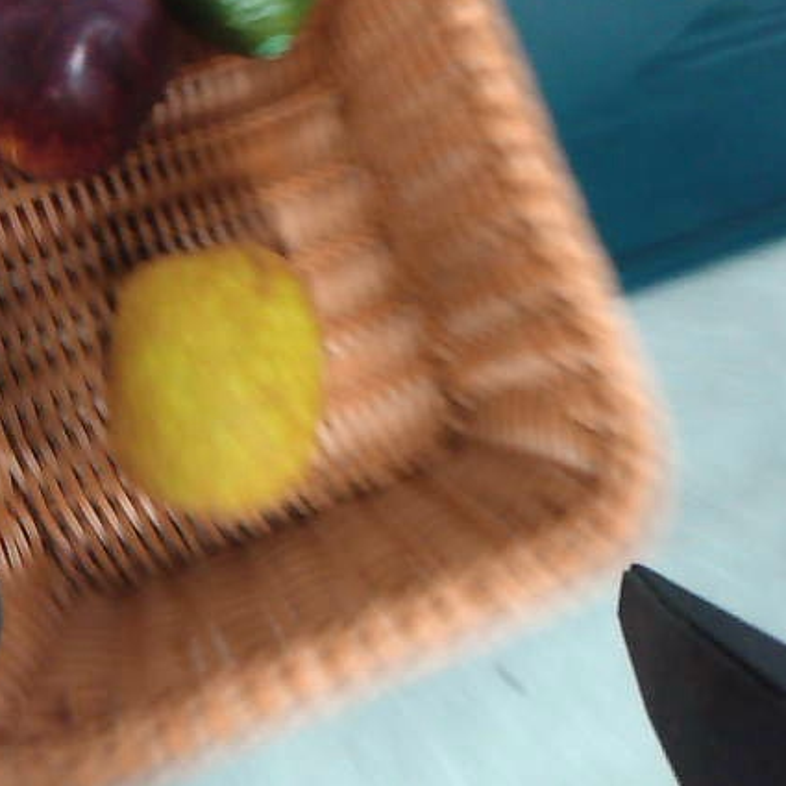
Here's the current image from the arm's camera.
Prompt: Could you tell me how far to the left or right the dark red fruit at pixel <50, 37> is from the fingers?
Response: The left/right gap between the gripper fingers and the dark red fruit at pixel <50, 37> measures 2.5 in left.

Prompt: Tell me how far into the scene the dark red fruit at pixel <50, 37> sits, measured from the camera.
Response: The dark red fruit at pixel <50, 37> has a depth from the camera of 8.0 in.

